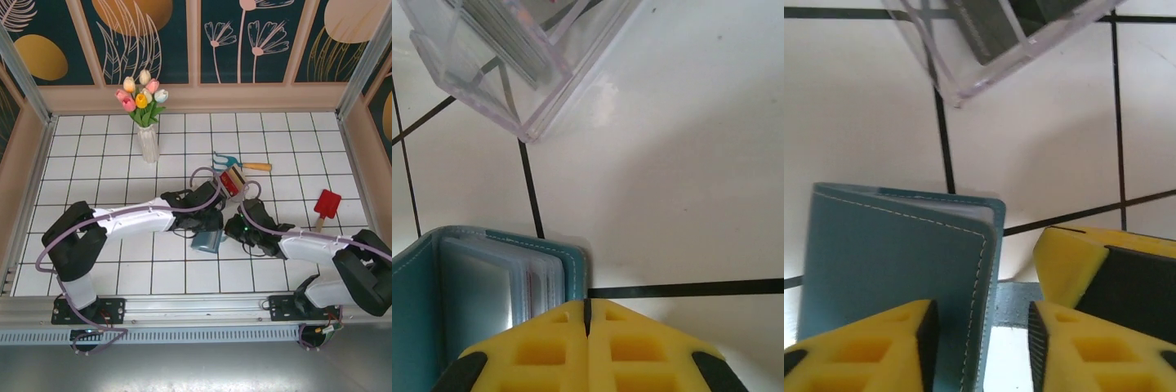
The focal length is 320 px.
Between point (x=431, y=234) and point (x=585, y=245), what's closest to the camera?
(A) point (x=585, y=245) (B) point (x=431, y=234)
(A) point (x=585, y=245)
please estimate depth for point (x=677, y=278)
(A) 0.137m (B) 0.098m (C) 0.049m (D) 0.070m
(B) 0.098m
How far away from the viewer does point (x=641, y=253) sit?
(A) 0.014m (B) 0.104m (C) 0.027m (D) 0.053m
(B) 0.104m
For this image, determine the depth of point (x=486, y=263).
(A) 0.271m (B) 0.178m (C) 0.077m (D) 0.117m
(D) 0.117m
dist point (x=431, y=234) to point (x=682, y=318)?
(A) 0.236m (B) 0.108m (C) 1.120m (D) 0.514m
(B) 0.108m
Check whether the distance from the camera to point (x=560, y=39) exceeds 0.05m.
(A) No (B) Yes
(B) Yes
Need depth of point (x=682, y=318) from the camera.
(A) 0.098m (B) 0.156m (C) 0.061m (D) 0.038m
(A) 0.098m
